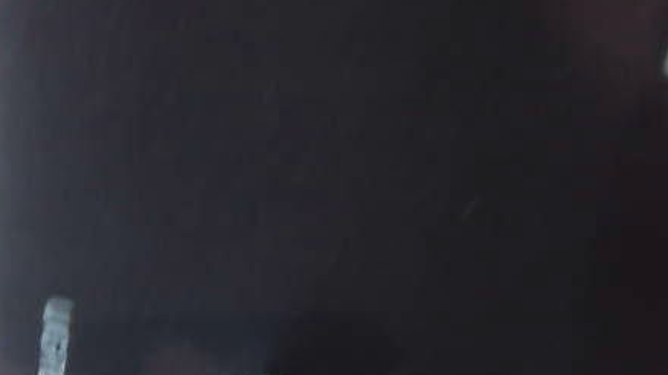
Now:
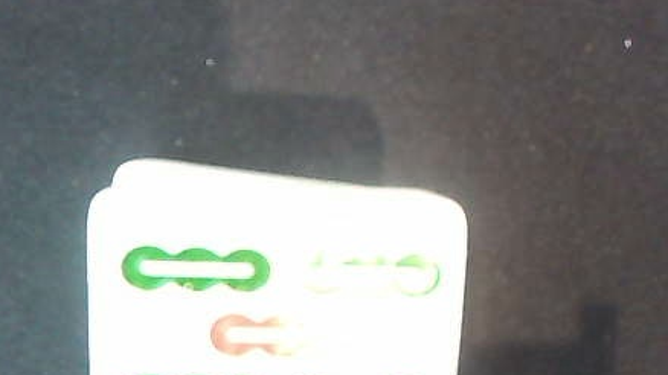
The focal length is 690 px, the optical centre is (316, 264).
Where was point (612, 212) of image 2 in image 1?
out of view
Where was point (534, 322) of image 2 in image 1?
out of view
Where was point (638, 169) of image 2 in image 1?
out of view
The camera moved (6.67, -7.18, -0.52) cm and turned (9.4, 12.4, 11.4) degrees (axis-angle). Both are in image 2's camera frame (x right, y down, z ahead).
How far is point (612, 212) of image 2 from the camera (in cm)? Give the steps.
Same point in image 1: out of view, so can't triangulate
Estimated depth ≈ 12.9 cm
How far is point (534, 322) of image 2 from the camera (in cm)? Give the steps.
Same point in image 1: out of view, so can't triangulate
Estimated depth ≈ 13.1 cm
